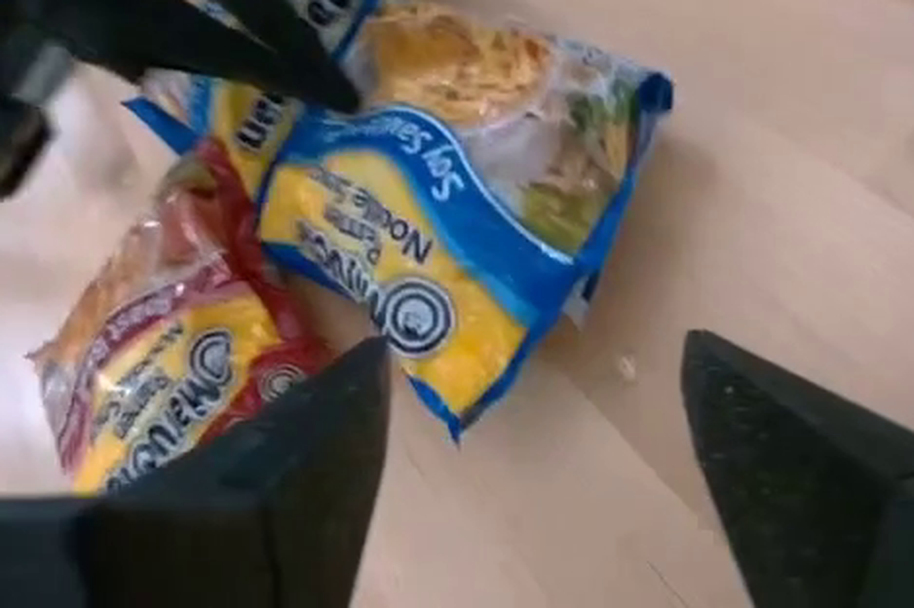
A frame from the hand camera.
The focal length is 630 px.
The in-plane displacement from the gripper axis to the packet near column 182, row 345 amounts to 121 mm left and 55 mm down.
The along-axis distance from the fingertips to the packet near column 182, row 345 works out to 110 mm.
